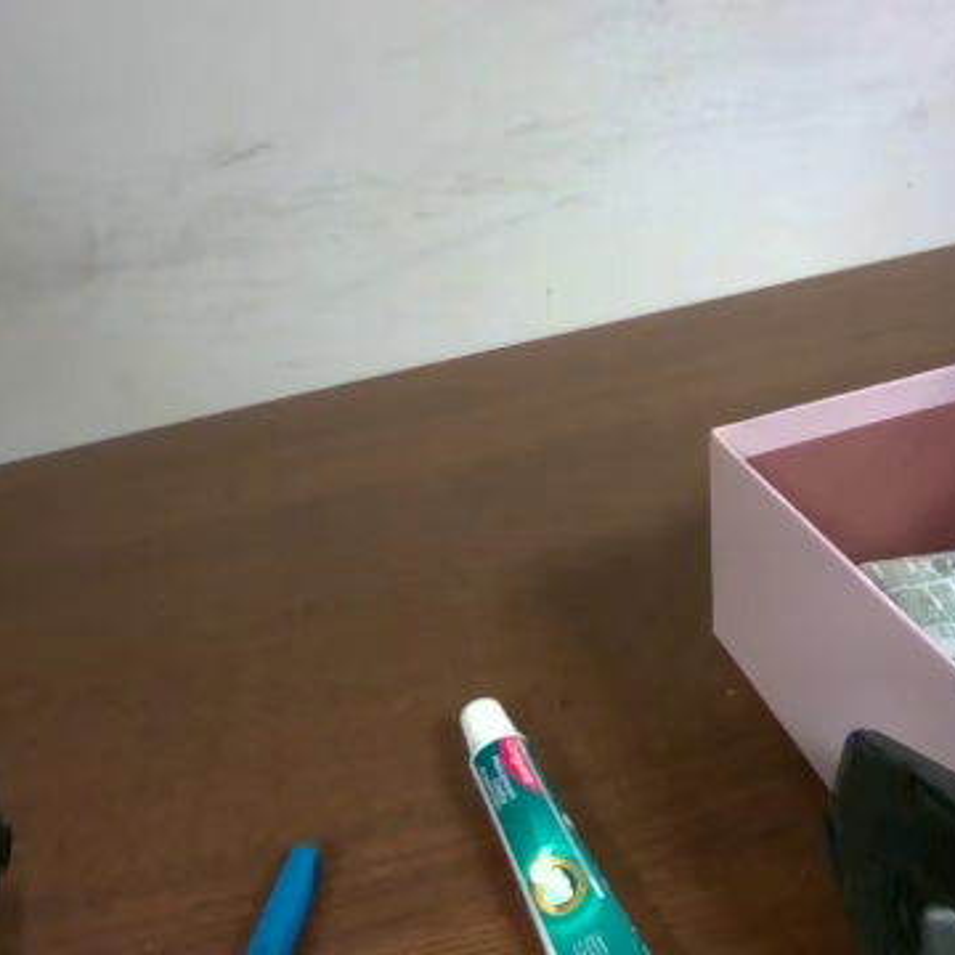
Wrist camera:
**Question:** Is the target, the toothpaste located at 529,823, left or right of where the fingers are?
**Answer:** right

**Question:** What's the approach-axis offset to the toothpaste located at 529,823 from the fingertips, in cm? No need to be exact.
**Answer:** 12

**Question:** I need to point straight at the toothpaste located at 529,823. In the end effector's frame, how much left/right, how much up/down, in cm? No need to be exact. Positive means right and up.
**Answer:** [3, -14]

